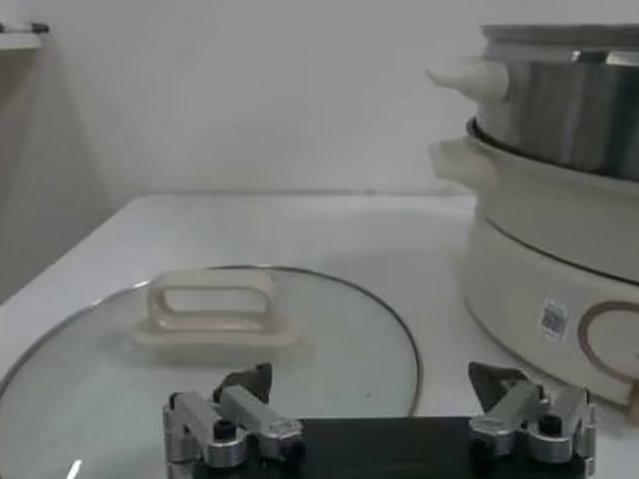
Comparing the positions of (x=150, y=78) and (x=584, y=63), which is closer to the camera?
(x=584, y=63)

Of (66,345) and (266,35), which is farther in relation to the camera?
(266,35)

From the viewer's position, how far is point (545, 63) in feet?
0.87

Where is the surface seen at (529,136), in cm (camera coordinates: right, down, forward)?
(12.5, -6.1, 28.7)

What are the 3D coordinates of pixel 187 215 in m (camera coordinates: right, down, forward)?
(-0.165, -0.029, 0.626)

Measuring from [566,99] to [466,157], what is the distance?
8.9 cm

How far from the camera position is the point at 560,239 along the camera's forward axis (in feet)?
0.94

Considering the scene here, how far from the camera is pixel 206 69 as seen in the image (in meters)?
0.64

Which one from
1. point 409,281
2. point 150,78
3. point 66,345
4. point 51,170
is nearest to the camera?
point 66,345

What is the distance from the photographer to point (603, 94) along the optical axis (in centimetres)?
23.9

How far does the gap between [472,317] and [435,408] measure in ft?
0.38

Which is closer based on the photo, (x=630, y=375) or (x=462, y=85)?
(x=630, y=375)

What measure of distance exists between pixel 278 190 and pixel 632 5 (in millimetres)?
490

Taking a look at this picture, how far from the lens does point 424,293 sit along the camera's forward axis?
0.44 meters

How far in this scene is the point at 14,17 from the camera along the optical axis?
2.067ft

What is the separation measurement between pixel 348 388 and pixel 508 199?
16.3cm

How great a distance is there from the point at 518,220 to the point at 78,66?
58.8 centimetres

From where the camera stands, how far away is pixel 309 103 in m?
0.64

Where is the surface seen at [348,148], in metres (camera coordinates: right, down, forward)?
(0.040, -0.121, 0.662)

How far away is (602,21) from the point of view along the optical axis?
0.57m

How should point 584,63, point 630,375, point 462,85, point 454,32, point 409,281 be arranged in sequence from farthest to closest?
1. point 454,32
2. point 409,281
3. point 462,85
4. point 630,375
5. point 584,63

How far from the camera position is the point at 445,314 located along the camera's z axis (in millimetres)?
406

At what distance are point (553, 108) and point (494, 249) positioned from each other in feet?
0.36
